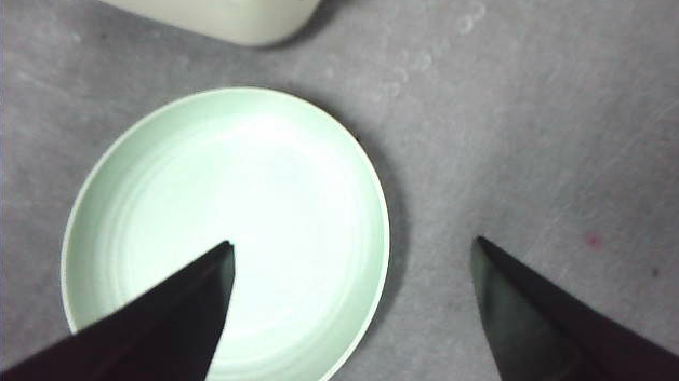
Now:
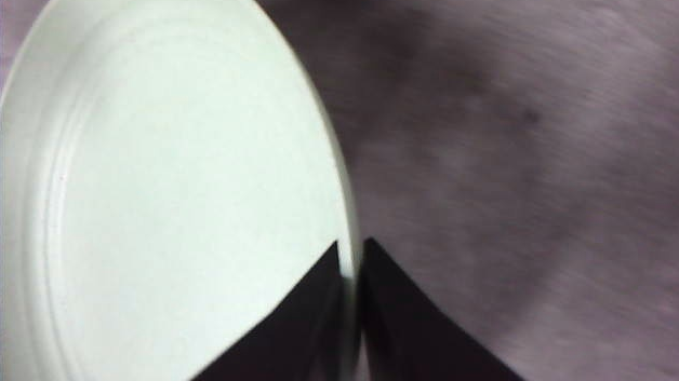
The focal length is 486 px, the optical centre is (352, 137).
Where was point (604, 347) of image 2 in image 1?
[403, 264]
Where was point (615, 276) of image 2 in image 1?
[407, 225]
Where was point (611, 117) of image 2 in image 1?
[400, 140]
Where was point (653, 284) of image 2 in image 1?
[425, 226]
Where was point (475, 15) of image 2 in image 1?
[327, 87]
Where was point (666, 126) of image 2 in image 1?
[427, 144]
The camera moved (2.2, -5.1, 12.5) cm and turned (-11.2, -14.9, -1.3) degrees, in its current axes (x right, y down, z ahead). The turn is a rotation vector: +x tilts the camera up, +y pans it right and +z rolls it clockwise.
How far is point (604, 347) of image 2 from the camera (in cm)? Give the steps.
Same point in image 1: (403, 264)
Lens distortion: small
With the camera's turn undone = (403, 264) rotated by (11.2, 14.9, 1.3) degrees = (532, 173)
Parallax in y = 173 - 347 = -174 px
Pixels from centre = 173 - 137 = 36 px
Depth = (focal length × move down - pixels from centre × move ahead) / parallax = (486 × (-5.1) - 36 × 12.5) / (-174) = (-2478.6 - 450) / (-174) = -2928.6 / (-174) = 16.8 cm
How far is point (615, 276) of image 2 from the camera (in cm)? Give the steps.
Same point in image 1: (407, 225)
Lens distortion: small
With the camera's turn undone = (407, 225) rotated by (11.2, 14.9, 1.3) degrees = (539, 134)
Parallax in y = 134 - 276 = -142 px
Pixels from centre = 134 - 137 = -3 px
Depth = (focal length × move down - pixels from centre × move ahead) / parallax = (486 × (-5.1) - (-3) × 12.5) / (-142) = (-2478.6 - (-37.5)) / (-142) = -2441.1 / (-142) = 17.2 cm
